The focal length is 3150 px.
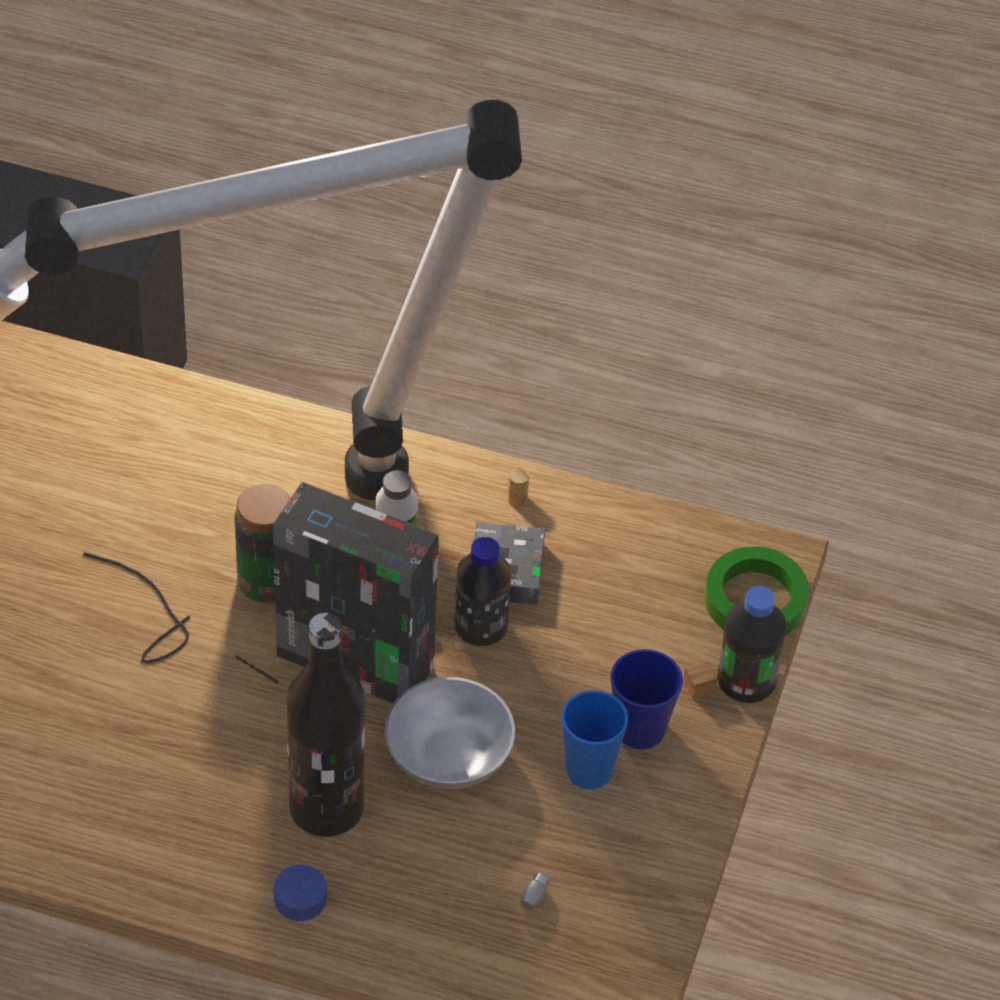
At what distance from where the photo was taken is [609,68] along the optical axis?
16.729 feet

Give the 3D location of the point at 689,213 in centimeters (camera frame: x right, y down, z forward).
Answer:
(29.4, -44.5, 489.5)

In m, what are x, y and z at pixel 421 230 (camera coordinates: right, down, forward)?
(-0.121, -0.414, 4.849)

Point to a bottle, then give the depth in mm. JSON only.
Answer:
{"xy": [326, 737], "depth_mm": 3047}

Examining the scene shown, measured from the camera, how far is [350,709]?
3.04m

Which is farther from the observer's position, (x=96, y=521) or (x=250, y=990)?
(x=250, y=990)

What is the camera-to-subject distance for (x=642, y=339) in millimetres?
4722

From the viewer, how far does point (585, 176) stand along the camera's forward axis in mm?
4938

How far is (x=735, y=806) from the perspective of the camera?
10.572 feet

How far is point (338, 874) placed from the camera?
3152 millimetres

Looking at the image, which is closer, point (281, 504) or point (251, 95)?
point (281, 504)

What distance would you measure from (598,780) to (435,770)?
0.550ft

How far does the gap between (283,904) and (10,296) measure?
678mm

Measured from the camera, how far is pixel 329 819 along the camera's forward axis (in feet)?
10.36

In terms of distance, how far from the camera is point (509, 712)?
10.610ft

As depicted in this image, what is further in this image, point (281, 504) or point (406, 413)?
point (406, 413)

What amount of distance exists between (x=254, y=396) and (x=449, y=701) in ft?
1.59

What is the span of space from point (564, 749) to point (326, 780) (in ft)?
0.85
